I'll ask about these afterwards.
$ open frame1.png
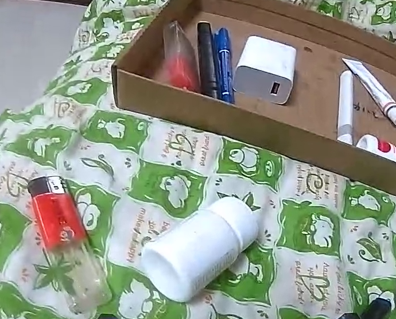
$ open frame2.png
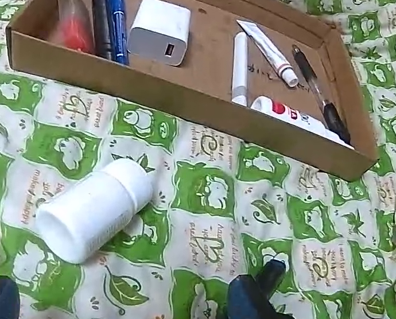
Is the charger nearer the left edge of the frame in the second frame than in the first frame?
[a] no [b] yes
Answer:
[b] yes
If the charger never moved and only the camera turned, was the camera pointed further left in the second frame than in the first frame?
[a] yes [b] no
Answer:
[b] no
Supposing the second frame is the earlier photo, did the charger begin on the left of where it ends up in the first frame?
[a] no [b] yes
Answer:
[b] yes
